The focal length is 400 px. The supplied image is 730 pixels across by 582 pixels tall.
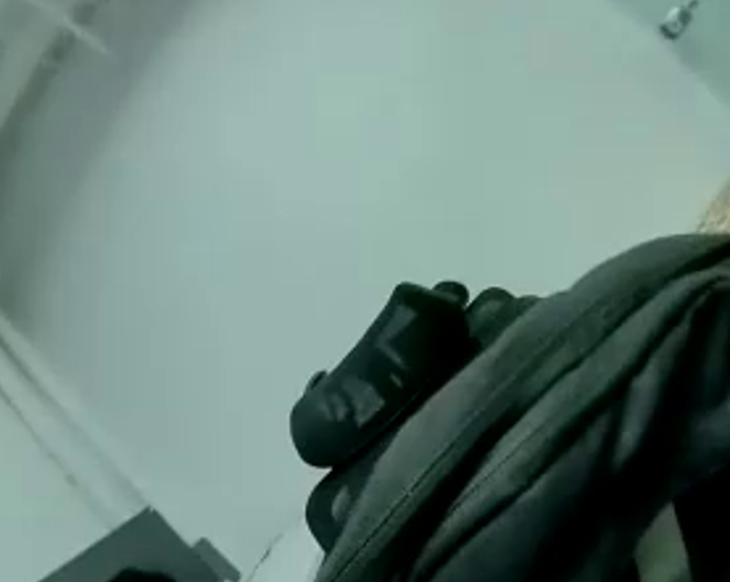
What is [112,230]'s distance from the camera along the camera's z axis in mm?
1783

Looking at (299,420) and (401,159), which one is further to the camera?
(401,159)

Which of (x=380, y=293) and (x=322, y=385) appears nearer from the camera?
(x=322, y=385)

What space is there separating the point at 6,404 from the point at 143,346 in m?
0.723

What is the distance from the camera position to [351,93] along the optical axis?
1767 mm

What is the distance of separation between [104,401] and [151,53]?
1870mm

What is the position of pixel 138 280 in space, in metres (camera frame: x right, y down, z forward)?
(-1.056, -0.098, 1.727)

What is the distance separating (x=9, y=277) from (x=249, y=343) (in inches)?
62.76

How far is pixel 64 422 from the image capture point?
4.825 ft

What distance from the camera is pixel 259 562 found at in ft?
4.544

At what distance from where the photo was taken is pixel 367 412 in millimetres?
658

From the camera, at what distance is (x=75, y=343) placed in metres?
1.704

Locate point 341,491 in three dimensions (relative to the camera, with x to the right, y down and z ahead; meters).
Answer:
(-0.032, 0.337, 0.620)

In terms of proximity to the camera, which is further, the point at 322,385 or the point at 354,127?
the point at 354,127

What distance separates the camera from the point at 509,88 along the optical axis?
1704mm

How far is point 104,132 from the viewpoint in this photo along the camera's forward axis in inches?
74.09

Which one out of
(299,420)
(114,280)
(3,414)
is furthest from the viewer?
(114,280)

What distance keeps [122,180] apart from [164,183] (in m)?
0.260

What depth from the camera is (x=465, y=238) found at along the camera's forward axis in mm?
1647

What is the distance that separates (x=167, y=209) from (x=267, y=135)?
567 millimetres

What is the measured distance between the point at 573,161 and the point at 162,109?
1862mm

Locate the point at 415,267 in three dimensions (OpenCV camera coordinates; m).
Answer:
(0.199, -0.096, 1.651)

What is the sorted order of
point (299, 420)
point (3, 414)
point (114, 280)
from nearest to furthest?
point (299, 420) → point (3, 414) → point (114, 280)
